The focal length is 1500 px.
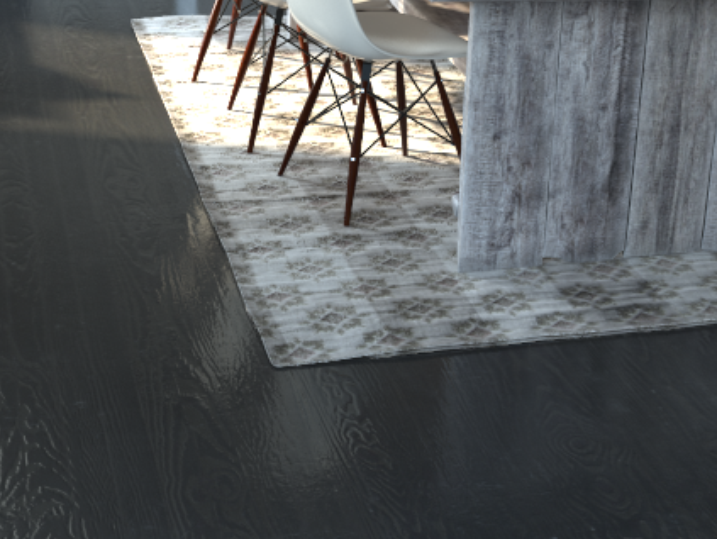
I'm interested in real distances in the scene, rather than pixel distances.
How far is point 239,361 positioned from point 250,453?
358mm

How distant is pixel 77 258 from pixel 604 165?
1258 mm

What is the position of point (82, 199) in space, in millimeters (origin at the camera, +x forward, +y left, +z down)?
(3912, 706, -182)

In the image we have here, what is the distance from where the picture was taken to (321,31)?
3.68 metres

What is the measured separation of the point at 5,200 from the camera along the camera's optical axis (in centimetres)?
389

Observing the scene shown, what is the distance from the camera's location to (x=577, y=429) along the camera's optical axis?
2.91m

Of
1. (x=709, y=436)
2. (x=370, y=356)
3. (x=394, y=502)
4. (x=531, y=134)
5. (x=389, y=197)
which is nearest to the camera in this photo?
(x=394, y=502)

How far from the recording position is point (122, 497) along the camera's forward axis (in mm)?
2672

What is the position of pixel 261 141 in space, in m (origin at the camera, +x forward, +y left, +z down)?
(4.32, 0.27, -0.37)

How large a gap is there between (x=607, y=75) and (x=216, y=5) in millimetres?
1716

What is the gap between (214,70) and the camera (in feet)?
16.2

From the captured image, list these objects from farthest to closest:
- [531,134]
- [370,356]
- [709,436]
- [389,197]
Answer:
[389,197] > [531,134] > [370,356] > [709,436]

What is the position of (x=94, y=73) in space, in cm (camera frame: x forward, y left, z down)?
(488, 85, -63)

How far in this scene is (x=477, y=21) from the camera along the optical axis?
3285mm

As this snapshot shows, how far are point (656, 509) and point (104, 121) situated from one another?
2.37 m

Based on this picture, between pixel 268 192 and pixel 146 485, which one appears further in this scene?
pixel 268 192

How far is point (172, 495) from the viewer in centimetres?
268

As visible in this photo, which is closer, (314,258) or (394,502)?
(394,502)

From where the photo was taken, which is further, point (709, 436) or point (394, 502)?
point (709, 436)

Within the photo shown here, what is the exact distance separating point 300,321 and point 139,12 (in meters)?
2.60

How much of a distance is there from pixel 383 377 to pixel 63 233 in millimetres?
1036

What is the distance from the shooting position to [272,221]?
3791 mm

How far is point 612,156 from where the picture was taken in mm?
3509
